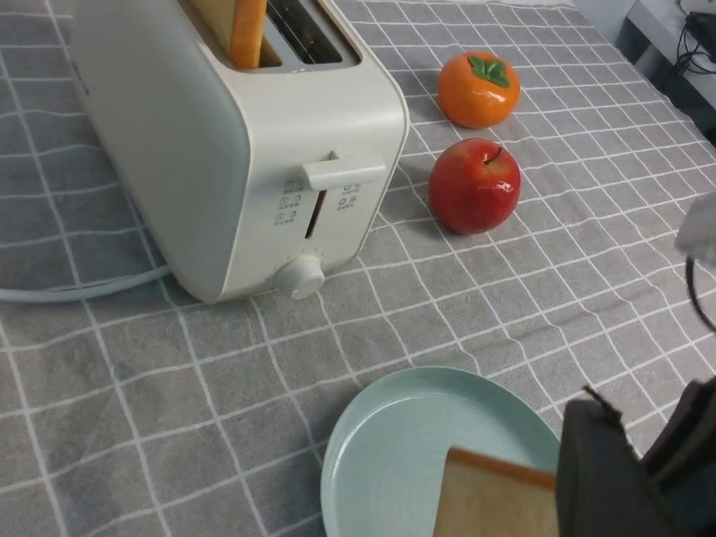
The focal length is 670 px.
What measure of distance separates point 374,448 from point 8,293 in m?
0.24

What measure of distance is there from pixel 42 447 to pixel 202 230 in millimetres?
145

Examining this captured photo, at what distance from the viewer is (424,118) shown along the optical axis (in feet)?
2.25

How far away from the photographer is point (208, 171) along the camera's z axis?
1.219ft

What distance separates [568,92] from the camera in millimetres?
822

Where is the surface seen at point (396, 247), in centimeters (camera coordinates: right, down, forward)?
(3.2, -1.7, 55.7)

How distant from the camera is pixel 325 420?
1.450 feet

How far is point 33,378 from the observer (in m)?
0.40

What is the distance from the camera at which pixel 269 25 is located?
408 millimetres

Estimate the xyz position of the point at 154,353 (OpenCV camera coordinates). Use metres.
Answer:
(-0.125, 0.052, 0.427)

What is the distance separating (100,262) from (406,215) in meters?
0.25

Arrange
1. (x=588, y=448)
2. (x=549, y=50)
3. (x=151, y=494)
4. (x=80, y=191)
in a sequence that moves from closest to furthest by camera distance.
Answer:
(x=588, y=448)
(x=151, y=494)
(x=80, y=191)
(x=549, y=50)

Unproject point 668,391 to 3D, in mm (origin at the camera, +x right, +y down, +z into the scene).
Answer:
(268, 106, 565)

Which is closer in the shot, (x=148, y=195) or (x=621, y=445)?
(x=621, y=445)

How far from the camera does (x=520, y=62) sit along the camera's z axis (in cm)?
82.5

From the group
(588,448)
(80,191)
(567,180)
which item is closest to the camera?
(588,448)

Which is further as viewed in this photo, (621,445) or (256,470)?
(256,470)

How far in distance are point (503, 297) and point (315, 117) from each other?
26.9cm

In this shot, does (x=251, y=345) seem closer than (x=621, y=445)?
No

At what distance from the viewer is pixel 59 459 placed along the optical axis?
37.8cm

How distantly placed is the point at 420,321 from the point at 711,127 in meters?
0.80

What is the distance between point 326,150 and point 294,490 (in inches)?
7.97

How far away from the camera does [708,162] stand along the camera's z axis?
0.84m
